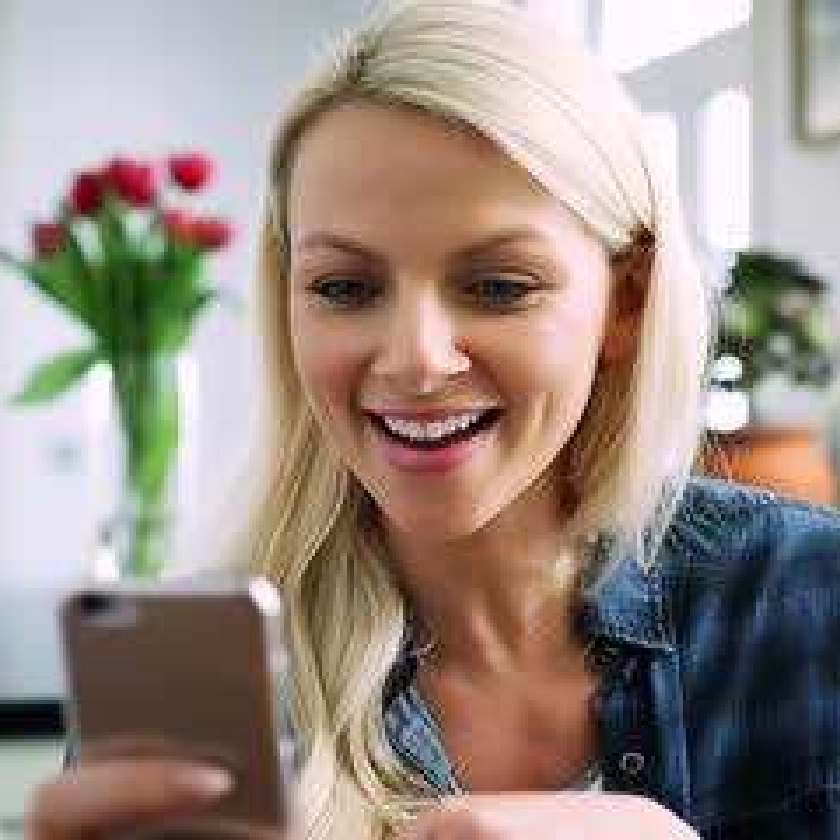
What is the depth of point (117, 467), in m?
1.901
